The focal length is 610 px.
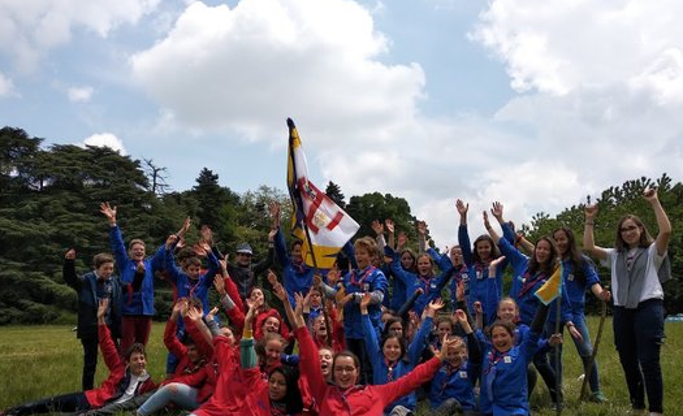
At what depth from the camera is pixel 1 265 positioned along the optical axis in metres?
44.3

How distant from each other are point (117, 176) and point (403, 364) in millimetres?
49733

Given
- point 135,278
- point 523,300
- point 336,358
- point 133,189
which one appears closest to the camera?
point 336,358

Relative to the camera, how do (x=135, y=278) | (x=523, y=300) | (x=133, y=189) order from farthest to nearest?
(x=133, y=189), (x=135, y=278), (x=523, y=300)

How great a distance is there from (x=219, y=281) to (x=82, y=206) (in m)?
44.8

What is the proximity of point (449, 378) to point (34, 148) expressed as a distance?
51.4 meters

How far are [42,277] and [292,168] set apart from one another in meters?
42.2

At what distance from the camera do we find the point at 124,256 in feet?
33.3

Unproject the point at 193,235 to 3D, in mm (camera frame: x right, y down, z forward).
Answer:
(-12249, 2314, 49583)

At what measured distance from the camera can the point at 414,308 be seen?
36.6 ft

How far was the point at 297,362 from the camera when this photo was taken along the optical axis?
7752 millimetres

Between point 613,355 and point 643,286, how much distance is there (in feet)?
22.0

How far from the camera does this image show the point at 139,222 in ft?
166

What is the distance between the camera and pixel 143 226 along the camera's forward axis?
49852 mm

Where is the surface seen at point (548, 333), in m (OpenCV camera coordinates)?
(2.78, 1.69, 8.32)

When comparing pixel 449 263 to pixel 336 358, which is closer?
pixel 336 358

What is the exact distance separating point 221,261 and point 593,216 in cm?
541

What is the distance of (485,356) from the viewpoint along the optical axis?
7203 millimetres

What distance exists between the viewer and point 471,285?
966cm

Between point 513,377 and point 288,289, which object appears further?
point 288,289

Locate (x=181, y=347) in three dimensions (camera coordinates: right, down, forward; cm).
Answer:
(-230, 201, 865)

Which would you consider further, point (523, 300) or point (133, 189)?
point (133, 189)

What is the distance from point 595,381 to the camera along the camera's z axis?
27.8 feet
